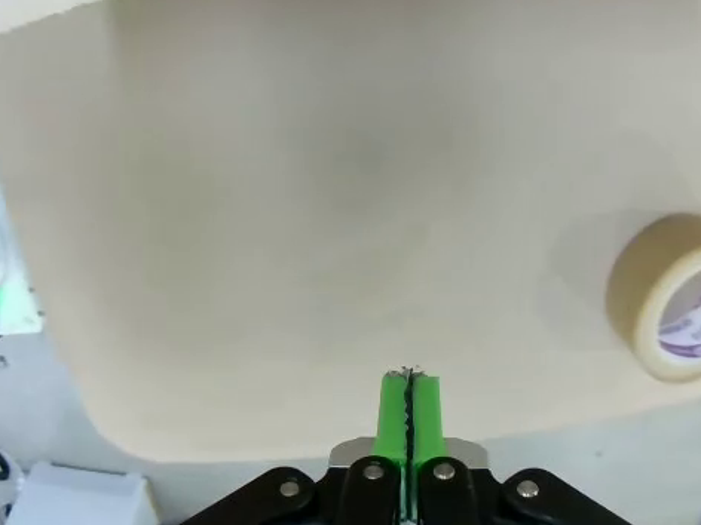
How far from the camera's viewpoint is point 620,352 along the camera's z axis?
0.382 meters

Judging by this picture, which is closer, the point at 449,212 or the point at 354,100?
the point at 354,100

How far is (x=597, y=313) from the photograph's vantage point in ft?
1.200

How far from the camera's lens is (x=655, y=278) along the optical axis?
0.306m

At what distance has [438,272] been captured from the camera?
0.349 metres

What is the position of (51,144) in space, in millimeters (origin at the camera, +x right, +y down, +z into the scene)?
(-194, -75, 306)

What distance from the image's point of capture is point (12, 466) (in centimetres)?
179.4

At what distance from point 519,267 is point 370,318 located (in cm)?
10.6

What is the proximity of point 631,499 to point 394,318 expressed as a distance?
2084 millimetres

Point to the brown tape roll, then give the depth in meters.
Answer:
(688, 300), 0.327 meters

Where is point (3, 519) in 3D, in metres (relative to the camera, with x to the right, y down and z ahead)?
(-1.688, 1.231, 2.004)

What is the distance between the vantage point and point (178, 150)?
31.1 centimetres

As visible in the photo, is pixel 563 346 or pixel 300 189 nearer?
pixel 300 189

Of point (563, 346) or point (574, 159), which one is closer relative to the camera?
point (574, 159)

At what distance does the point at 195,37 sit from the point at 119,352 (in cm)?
23.2

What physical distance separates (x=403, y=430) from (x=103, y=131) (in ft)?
0.907

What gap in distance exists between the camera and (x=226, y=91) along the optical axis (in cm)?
29.6

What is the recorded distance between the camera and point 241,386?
0.390m
